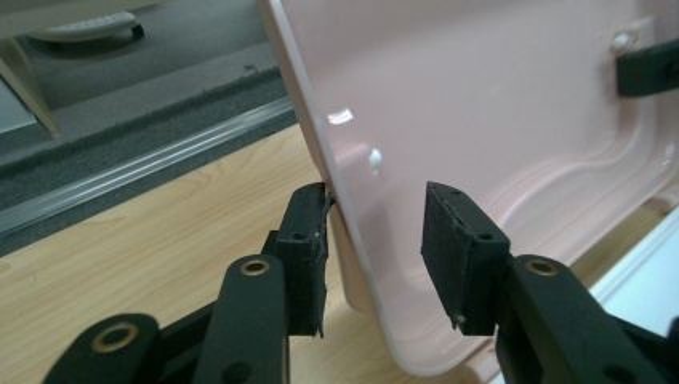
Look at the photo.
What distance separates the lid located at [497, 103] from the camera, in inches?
6.9 in
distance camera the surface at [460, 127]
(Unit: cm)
16.7 cm
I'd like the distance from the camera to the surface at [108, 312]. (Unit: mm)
254 mm
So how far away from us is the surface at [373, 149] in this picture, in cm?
13.6 cm
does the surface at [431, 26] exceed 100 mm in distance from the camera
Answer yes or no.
Yes
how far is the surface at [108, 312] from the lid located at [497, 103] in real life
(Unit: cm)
29.5 cm
